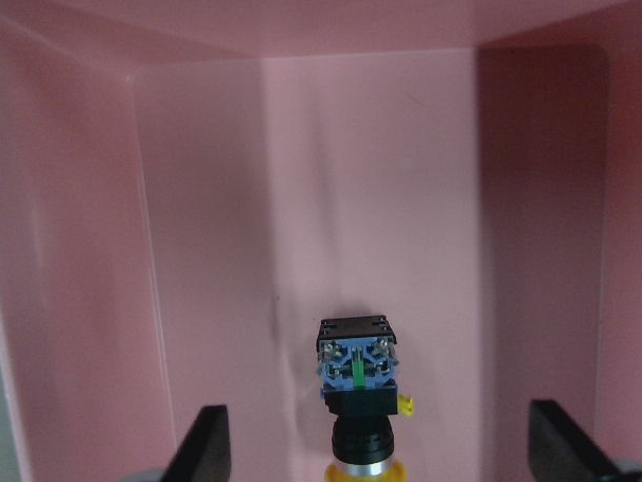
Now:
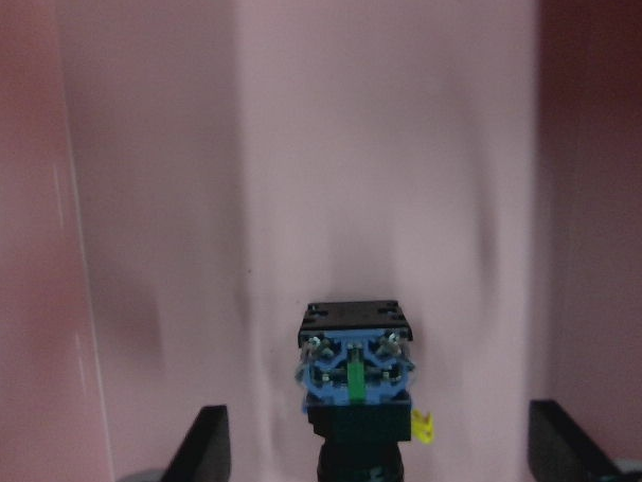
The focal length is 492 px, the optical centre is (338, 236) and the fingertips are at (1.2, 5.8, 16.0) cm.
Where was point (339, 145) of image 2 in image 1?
[341, 206]
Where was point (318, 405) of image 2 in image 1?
[332, 391]
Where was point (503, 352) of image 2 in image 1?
[463, 349]
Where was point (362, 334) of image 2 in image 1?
[361, 341]
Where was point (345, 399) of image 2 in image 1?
[351, 387]
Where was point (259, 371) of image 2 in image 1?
[286, 369]
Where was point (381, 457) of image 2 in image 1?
[377, 426]
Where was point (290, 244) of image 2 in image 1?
[308, 277]
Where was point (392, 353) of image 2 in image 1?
[382, 353]
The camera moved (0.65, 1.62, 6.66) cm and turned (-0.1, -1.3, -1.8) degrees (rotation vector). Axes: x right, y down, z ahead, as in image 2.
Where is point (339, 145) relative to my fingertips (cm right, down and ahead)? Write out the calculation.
Match in image 1: (341, 206)
Lens distortion: small
With the camera's turn undone = (341, 206) rotated by (0.1, 1.3, 1.8) degrees = (353, 205)
Parallax in y = 205 - 145 = 60 px
Pixels from centre = 205 - 236 = -31 px
Depth = (focal length × move down - pixels from centre × move ahead) / parallax = (492 × 1.62 - (-31) × 6.66) / 60 = (797.04 - (-206.46)) / 60 = 1003.5 / 60 = 16.7 cm
Right of the camera = (x - centre x) × depth / focal length = (339 - 338) × 16.7 / 492 = 0.0 cm
Down from the camera = (y - centre y) × depth / focal length = (145 - 236) × 16.7 / 492 = -3.1 cm
From the fingertips = (right, down, depth) - fingertips = (0.0, -3.1, 16.7) - (1.2, 5.8, 16.0) = (-1.2, -8.9, 0.7) cm
Between the fingers? no
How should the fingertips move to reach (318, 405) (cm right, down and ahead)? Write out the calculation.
Match in image 1: (332, 391)
Lens distortion: small
With the camera's turn undone = (332, 391) rotated by (0.1, 1.3, 1.8) degrees = (338, 390)
Parallax in x = 338 - 318 = 20 px
Pixels from centre = 338 - 338 = 0 px
Depth = (focal length × move right - pixels from centre × move ahead) / parallax = (492 × 0.65 - 0 × 6.66) / 20 = (319.8 - 0) / 20 = 319.8 / 20 = 16.0 cm
Right of the camera = (x - centre x) × depth / focal length = (318 - 338) × 16.0 / 492 = -0.7 cm
Down from the camera = (y - centre y) × depth / focal length = (405 - 236) × 16.0 / 492 = 5.5 cm
From the fingertips = (right, down, depth) - fingertips = (-0.7, 5.5, 16.0) - (1.2, 5.8, 16.0) = (-1.9, -0.3, 0.0) cm
Between the fingers? yes
